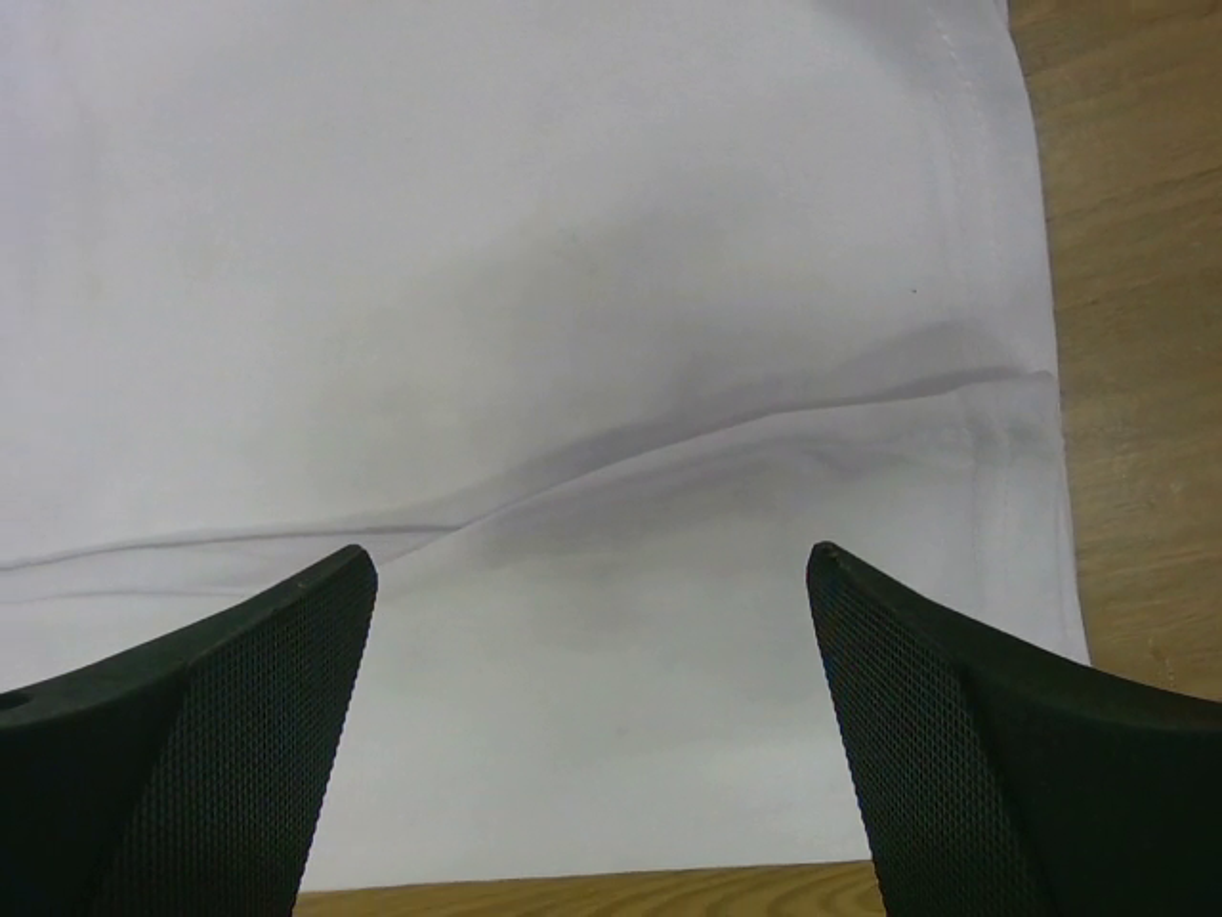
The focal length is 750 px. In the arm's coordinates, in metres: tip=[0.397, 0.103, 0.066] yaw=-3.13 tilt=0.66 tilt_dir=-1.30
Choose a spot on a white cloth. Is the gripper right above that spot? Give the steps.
White cloth: pixel (587, 306)
Where the gripper would land: (630, 494)
Error right in the image ≈ -0.009 m
Error up in the image ≈ 0.048 m
Image right, in the arm's axes = (cos(yaw), sin(yaw)) = (cos(-3.13), sin(-3.13)) = (-1.000, -0.012)
Image up, in the arm's axes = (-sin(yaw), cos(yaw)) = (0.012, -1.000)
Move = error right · image right + error up · image up = -0.009 · (-1.000, -0.012) + 0.048 · (0.012, -1.000) = (0.010, -0.048) m
New position = tip + move = (0.397, 0.103) + (0.010, -0.048) = (0.407, 0.055) m
Distance to move = √(0.010² + (-0.048)²) = 0.049 m
Lined up (within 0.02 m)? 0.049 ≥ 0.02, so no
